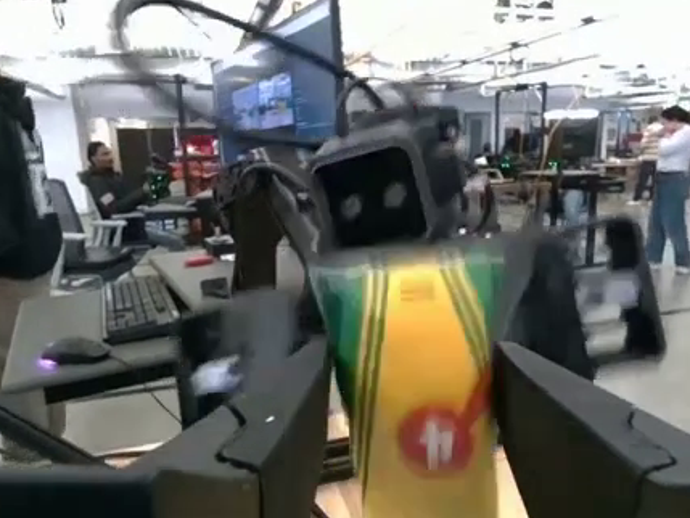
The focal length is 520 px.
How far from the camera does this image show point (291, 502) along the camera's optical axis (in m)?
0.07

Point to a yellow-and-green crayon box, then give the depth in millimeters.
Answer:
[414,401], 98 millimeters

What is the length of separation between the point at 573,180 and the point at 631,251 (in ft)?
16.54

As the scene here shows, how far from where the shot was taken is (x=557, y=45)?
5071mm

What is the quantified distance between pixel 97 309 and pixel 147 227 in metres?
2.83

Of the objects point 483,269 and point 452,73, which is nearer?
point 483,269

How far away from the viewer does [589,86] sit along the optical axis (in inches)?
203.74

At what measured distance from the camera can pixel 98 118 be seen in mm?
4725

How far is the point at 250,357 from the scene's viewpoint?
7.27 inches

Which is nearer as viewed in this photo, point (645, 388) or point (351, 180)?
point (351, 180)

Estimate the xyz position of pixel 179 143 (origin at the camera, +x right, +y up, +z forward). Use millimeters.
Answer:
(-1415, 982, 4539)

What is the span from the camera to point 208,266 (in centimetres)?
135.2

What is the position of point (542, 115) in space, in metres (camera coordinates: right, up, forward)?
(1.966, 1.427, 5.143)

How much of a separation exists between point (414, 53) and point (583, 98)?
1.74 metres

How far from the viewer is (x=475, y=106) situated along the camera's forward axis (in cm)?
520.2

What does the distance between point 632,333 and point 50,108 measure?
540.7 centimetres

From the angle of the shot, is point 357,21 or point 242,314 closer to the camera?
point 242,314

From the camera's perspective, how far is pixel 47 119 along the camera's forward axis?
4651 mm
